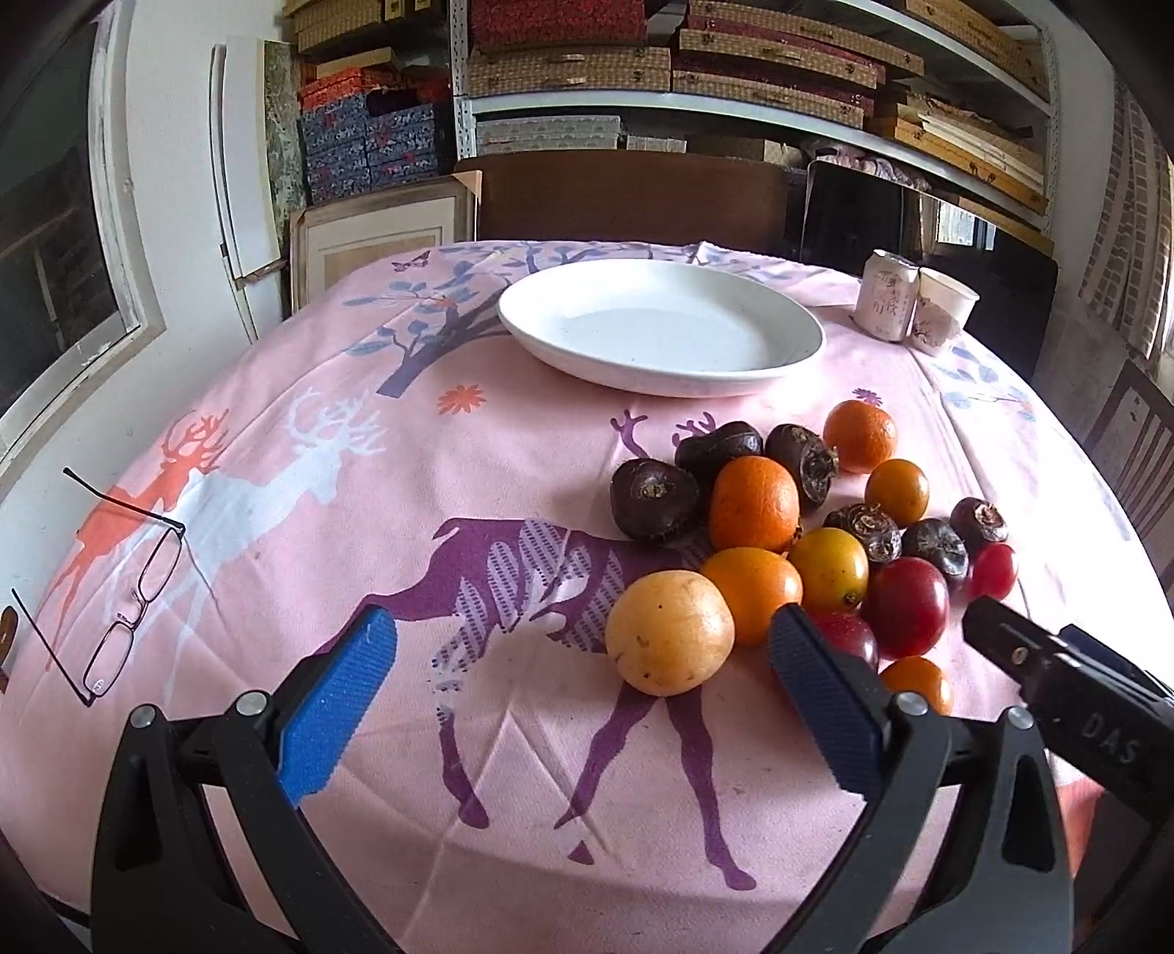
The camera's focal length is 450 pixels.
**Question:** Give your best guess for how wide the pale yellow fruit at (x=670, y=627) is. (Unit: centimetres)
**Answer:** 4.0 cm

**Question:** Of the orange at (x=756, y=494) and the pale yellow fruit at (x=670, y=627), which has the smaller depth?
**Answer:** the pale yellow fruit

